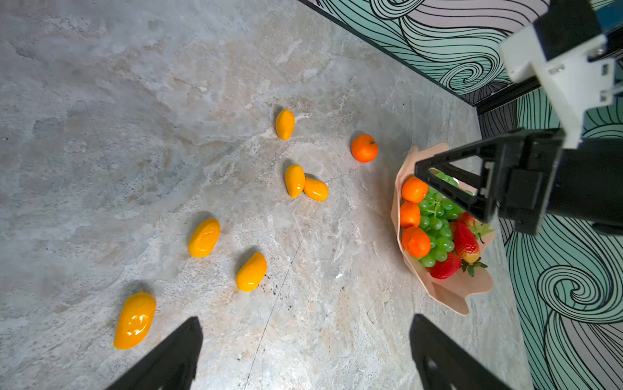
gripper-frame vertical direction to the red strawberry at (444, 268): down
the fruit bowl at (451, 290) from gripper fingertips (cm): 34.6
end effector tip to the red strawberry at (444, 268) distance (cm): 32.5
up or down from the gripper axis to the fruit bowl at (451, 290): down
